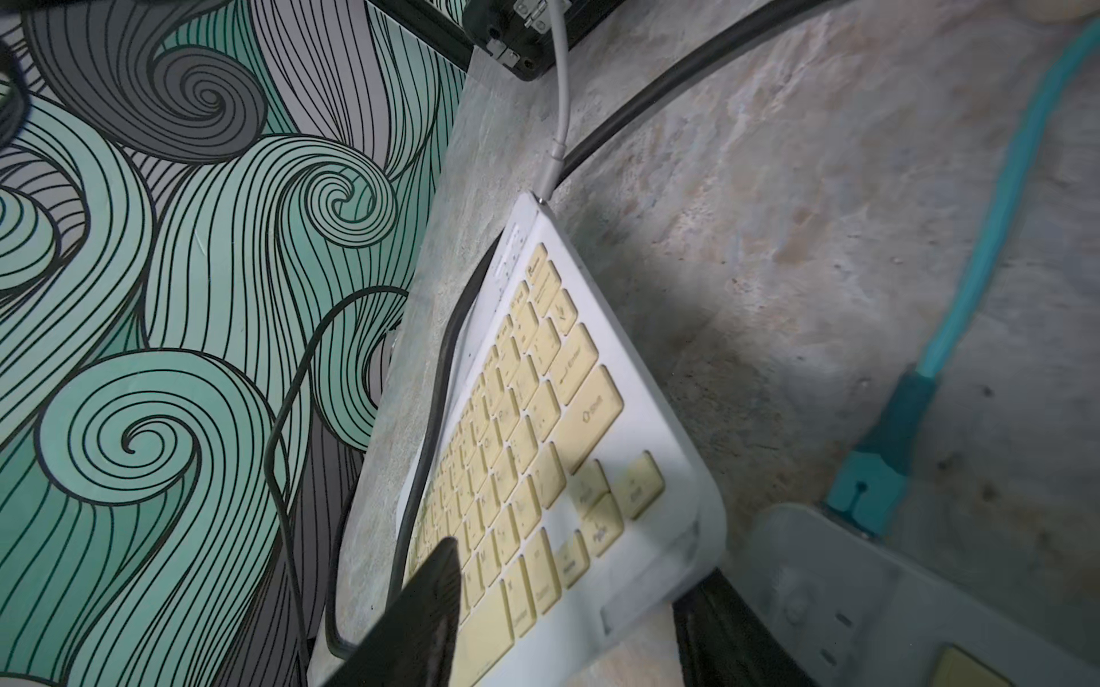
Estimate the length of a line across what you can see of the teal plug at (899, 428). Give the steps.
Physical size ≈ 3.4 cm
Edges: (850, 522), (927, 376)
Size in the image = √((927 - 850)² + (522 - 376)²) = 165 px
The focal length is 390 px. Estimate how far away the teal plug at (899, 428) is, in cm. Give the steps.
Depth = focal length × physical size / size in the image = 390 × 3.4 / 165 = 8.0 cm
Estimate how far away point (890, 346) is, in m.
0.091
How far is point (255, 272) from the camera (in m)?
0.414
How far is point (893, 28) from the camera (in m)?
0.109
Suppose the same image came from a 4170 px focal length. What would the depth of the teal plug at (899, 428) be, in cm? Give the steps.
Depth = focal length × physical size / size in the image = 4170 × 3.4 / 165 = 85.9 cm
